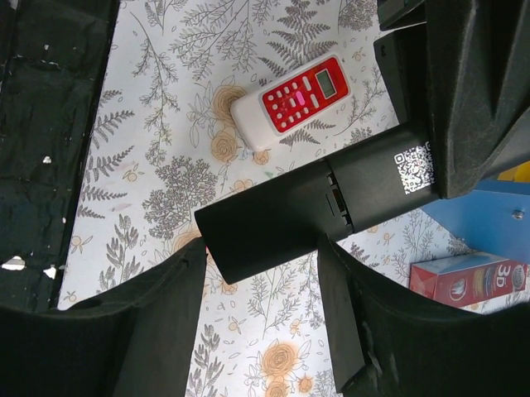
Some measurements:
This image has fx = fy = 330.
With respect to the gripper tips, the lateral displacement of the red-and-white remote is 0.2 inches to the right.
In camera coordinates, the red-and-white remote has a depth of 12.4 inches.
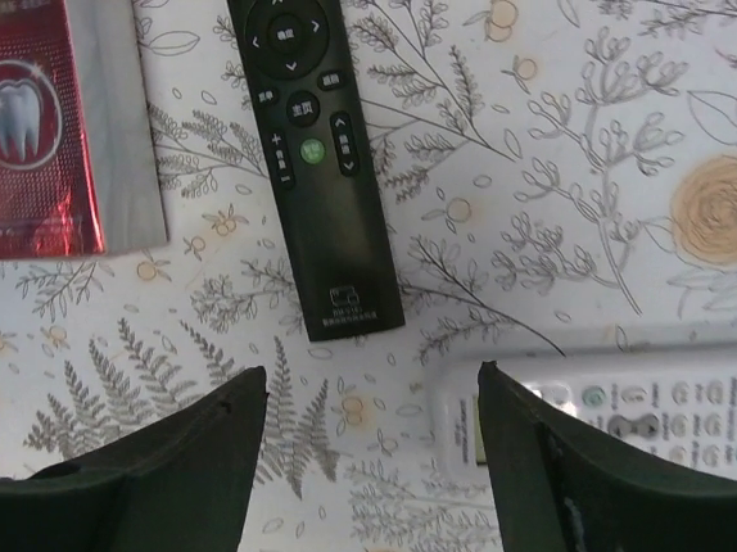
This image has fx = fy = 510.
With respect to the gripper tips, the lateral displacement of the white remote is 4.7 inches to the right.
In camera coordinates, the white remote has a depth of 7.0 inches.
